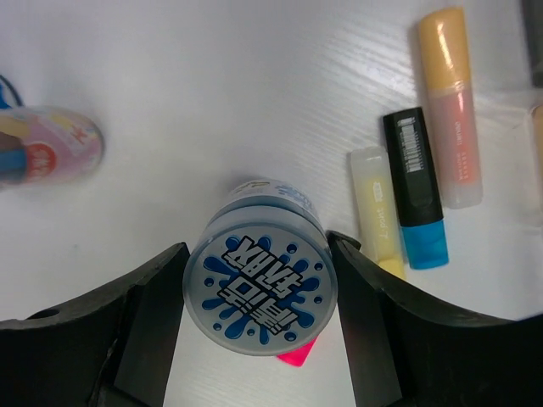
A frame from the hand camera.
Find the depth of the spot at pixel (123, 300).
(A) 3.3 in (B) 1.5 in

A

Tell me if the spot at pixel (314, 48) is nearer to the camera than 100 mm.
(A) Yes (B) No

B

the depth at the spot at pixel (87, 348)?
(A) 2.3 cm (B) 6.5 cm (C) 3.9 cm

B

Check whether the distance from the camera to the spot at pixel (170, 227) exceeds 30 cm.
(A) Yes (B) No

B

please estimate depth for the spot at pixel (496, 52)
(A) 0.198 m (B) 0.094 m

A

